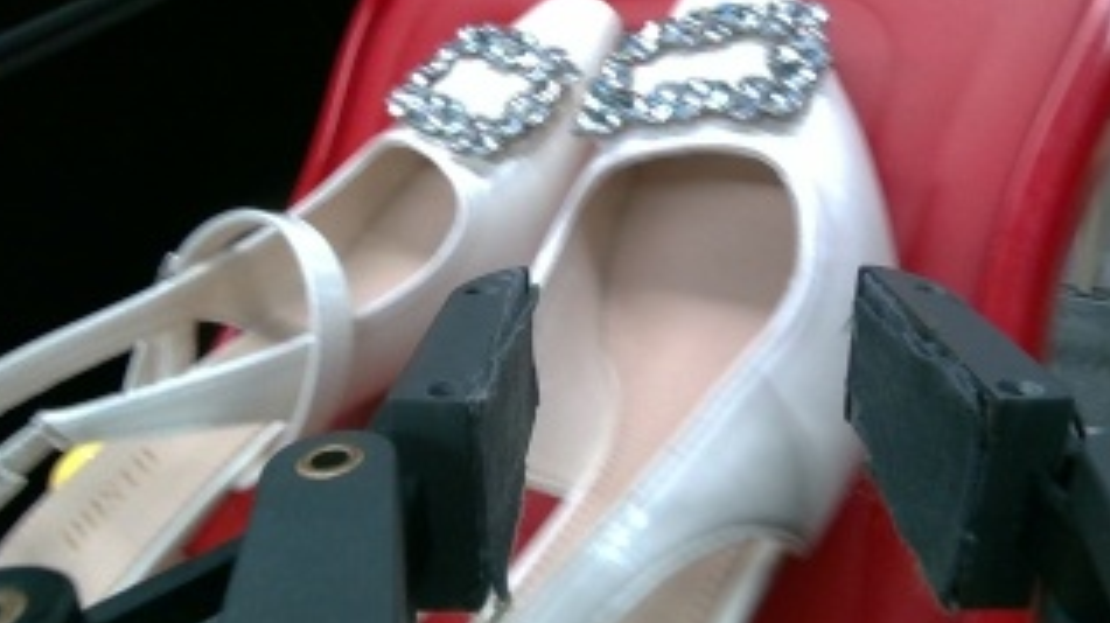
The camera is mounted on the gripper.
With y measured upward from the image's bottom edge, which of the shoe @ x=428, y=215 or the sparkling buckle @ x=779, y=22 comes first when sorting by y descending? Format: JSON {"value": "the sparkling buckle"}
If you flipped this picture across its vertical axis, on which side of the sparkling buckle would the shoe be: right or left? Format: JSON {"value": "right"}
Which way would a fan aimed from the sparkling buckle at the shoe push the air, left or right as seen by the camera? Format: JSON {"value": "left"}
